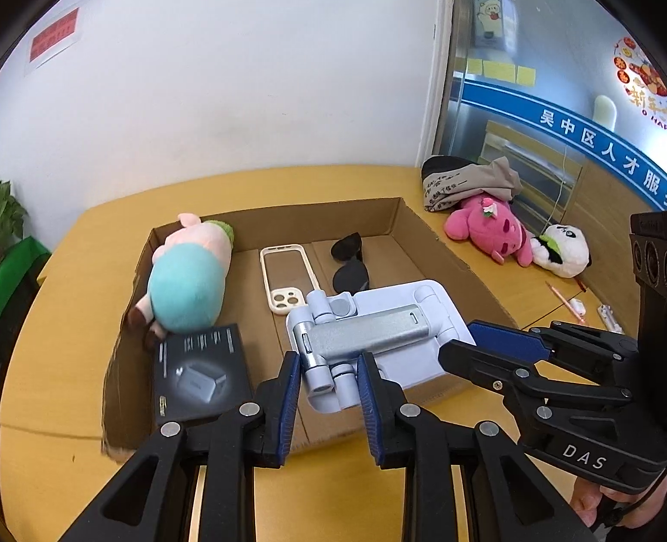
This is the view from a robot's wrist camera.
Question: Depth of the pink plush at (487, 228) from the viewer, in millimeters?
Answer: The camera is 487 millimeters from the pink plush at (487, 228).

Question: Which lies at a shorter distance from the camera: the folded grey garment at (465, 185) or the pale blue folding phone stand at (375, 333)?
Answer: The pale blue folding phone stand sits closer.

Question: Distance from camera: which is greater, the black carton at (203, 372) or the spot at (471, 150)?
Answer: That's the spot at (471, 150).

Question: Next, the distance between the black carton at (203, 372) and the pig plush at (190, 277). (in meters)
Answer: Roughly 0.102 meters.

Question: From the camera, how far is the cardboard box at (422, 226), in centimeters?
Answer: Its depth is about 42.2 centimeters.

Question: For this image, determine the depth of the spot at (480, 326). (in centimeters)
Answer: That's 14.4 centimeters.

